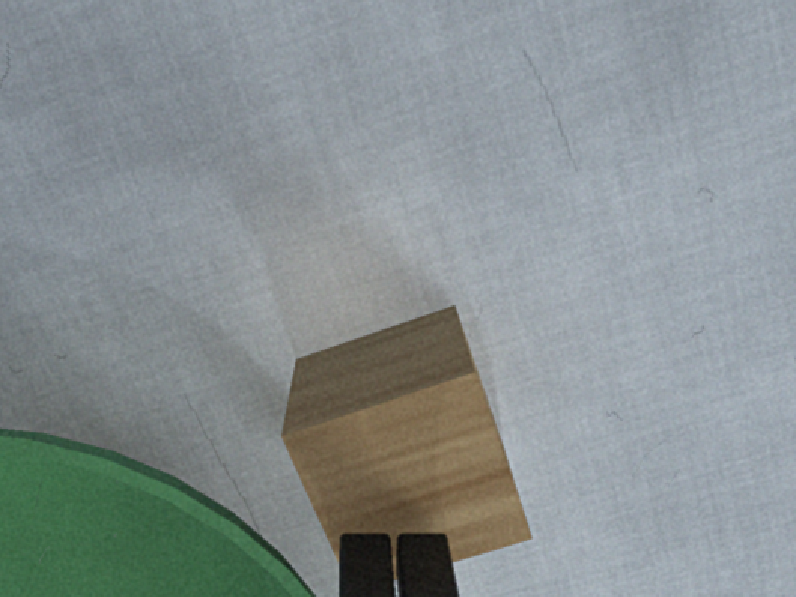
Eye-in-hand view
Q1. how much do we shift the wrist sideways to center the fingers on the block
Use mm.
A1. right 2 millimetres

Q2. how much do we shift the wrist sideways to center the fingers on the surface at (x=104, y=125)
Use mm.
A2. left 55 millimetres

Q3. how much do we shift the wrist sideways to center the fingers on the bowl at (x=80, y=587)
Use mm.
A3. left 71 millimetres

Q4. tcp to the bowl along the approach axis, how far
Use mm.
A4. 36 millimetres

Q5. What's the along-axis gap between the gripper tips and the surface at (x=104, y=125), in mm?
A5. 37 millimetres

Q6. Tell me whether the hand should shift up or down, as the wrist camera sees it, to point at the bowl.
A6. down

